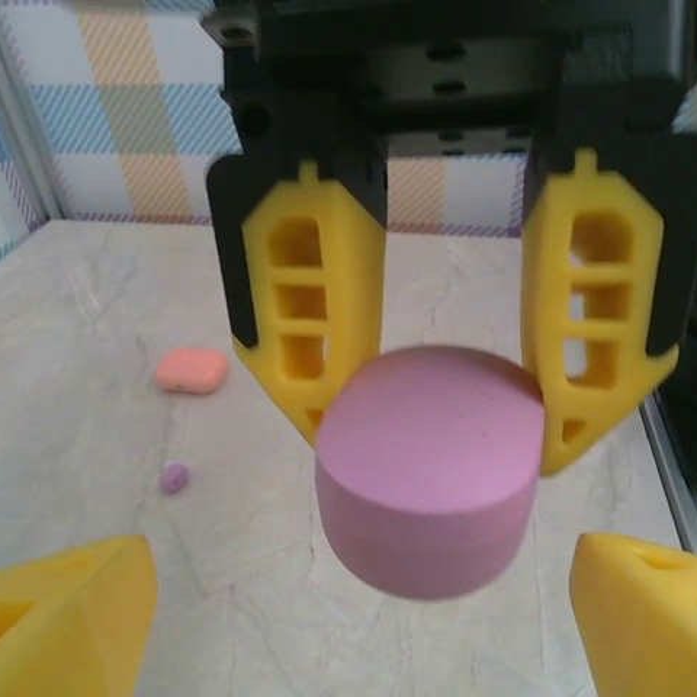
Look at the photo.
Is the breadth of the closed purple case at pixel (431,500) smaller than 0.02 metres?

No

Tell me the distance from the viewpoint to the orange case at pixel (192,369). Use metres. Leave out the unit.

0.488

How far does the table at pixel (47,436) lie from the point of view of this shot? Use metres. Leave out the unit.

0.459

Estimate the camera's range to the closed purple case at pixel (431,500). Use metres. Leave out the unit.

0.086

